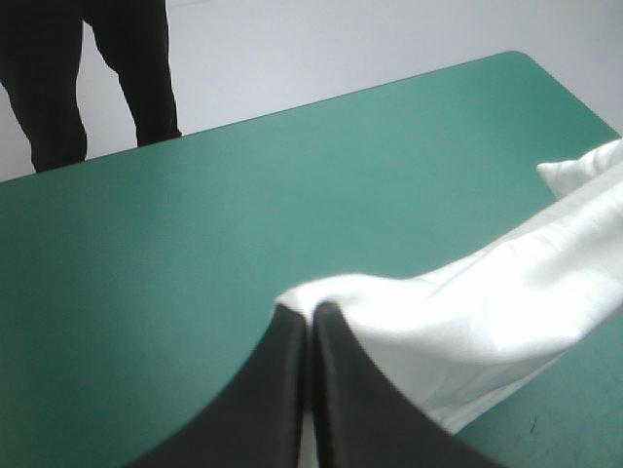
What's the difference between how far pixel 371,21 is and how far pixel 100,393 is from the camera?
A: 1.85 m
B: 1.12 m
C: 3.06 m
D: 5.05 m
A

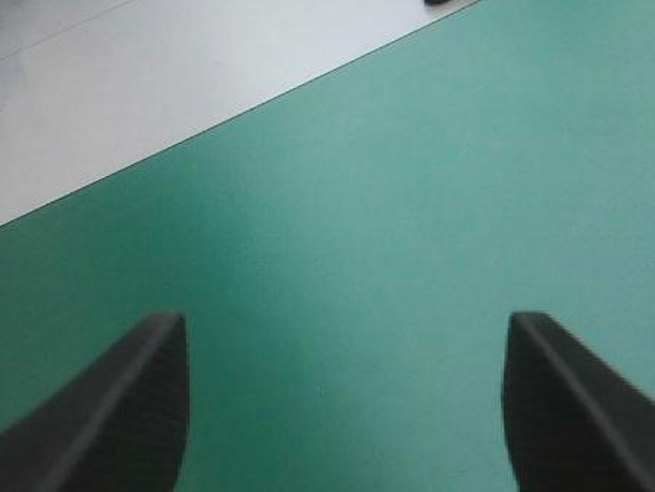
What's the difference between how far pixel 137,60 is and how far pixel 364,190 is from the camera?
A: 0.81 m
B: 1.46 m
B

